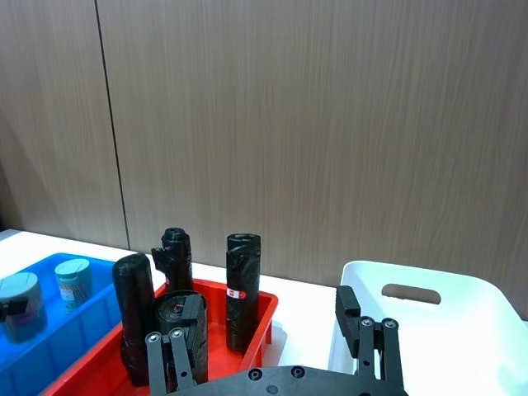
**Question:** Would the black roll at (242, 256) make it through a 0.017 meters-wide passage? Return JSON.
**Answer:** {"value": false}

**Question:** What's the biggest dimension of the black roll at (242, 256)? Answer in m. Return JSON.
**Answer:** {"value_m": 0.162}

